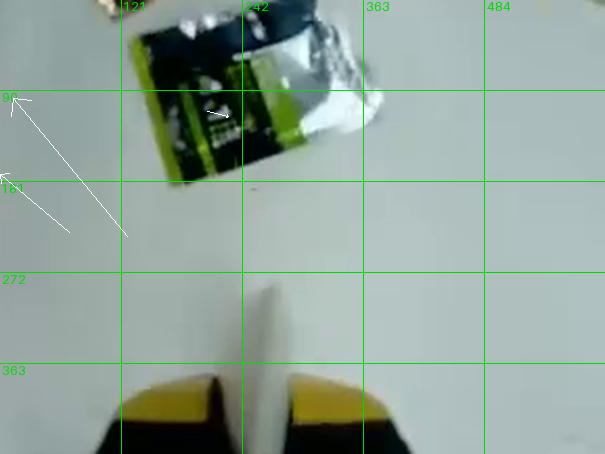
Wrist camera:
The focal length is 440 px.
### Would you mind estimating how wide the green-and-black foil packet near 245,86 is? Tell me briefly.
roughly 152 mm

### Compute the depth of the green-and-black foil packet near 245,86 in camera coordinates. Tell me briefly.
The camera is 299 mm from the green-and-black foil packet near 245,86.

